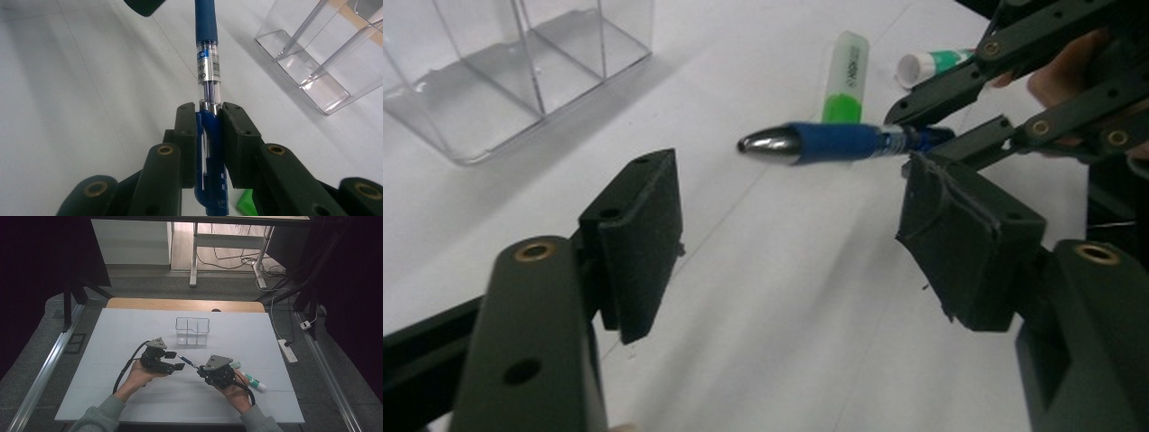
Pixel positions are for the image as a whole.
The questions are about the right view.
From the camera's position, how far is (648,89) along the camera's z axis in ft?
0.75

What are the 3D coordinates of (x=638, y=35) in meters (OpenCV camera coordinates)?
(-0.075, -0.107, 0.230)

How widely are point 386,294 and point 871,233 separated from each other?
213mm

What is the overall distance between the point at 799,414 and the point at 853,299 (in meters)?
0.06

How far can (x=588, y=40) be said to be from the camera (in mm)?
204

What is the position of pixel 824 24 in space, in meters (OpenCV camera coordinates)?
(0.047, -0.156, 0.315)

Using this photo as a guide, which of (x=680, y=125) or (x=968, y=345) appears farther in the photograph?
(x=680, y=125)

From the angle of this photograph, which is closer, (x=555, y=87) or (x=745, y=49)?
(x=555, y=87)

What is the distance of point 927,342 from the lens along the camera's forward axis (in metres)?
0.19

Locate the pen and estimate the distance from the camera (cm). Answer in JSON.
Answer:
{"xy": [835, 141], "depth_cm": 11.0}

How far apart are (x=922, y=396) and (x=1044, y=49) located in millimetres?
153

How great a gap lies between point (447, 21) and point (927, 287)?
23.4cm

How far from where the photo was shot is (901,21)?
35.5cm

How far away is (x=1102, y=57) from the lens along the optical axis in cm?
16.4

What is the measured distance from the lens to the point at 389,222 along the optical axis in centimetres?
15.5

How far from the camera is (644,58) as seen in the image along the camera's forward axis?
24.0 cm

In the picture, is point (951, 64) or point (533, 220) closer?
point (533, 220)

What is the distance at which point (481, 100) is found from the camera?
193 millimetres
